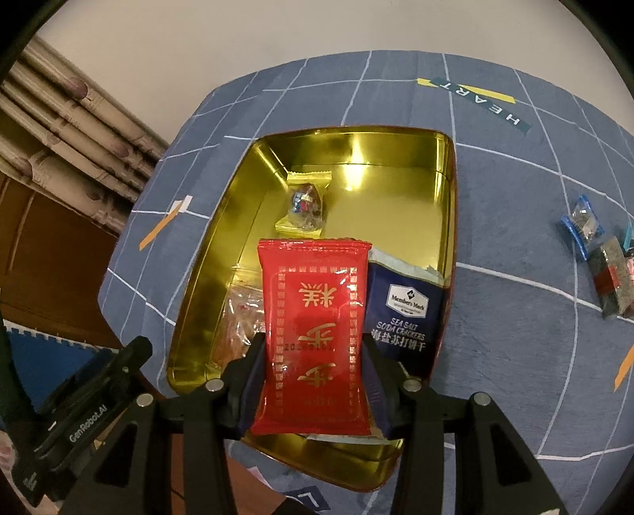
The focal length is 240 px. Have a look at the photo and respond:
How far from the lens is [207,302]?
0.631ft

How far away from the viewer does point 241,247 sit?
219 mm

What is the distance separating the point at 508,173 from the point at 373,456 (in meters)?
0.259

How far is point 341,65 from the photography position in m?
0.288

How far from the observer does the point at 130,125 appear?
61.2 centimetres

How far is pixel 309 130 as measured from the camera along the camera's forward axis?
180 millimetres

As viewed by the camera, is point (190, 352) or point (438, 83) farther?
point (438, 83)

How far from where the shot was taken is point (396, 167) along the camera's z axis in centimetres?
19.4

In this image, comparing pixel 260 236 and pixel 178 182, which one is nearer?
pixel 260 236

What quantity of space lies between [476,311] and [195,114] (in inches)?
24.21

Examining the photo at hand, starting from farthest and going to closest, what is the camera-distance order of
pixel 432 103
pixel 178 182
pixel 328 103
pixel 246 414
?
pixel 178 182 → pixel 328 103 → pixel 432 103 → pixel 246 414

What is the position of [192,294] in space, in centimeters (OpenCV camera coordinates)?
(-9.6, 1.6, 17.7)

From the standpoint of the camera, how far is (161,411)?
2.42 inches

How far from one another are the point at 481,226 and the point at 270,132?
0.273 metres

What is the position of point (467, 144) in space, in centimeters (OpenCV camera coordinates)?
(15.1, -12.6, 17.7)

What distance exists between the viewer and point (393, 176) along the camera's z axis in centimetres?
19.3

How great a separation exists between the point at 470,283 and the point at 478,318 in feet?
0.083
